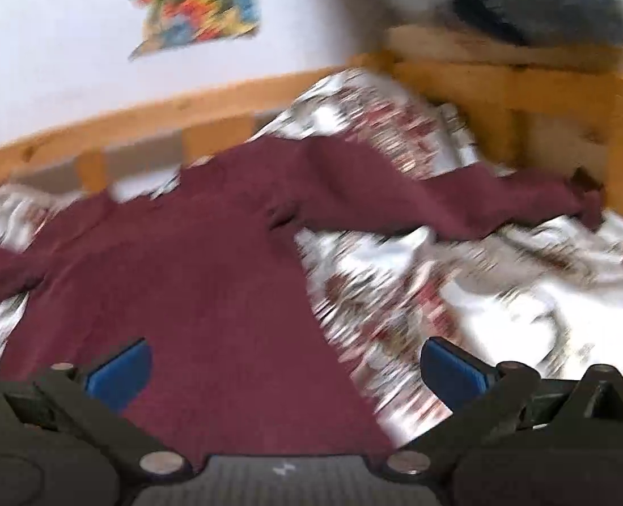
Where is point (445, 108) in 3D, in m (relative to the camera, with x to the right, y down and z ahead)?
(0.191, -0.201, 0.545)

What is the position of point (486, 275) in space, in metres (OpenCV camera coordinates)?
(0.141, 0.018, 0.317)

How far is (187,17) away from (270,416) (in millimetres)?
675

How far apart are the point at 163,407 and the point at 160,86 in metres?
0.58

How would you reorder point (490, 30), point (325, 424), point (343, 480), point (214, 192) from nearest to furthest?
point (343, 480) < point (325, 424) < point (490, 30) < point (214, 192)

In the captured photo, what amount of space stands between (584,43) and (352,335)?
335 millimetres

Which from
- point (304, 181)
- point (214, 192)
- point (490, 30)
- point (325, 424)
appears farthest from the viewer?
point (214, 192)

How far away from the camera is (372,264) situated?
38.0 centimetres

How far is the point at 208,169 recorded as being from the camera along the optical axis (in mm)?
584

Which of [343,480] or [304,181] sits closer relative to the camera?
[343,480]

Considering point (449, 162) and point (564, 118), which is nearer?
point (564, 118)

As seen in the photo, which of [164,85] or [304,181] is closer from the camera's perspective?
[304,181]

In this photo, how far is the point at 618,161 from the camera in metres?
0.33

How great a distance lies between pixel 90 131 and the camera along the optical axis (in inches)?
23.82

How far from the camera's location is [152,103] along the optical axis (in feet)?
2.04

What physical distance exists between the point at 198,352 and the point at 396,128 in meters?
0.36

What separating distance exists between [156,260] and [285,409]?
257 mm

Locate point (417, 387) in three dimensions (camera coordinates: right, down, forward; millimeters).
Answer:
(71, 89, 263)

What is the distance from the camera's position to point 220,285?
1.382 feet

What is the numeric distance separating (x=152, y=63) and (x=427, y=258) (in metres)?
0.60

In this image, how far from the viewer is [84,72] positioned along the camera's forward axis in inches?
24.45

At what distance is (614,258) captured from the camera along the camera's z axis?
26.1 centimetres

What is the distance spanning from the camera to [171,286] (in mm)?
427
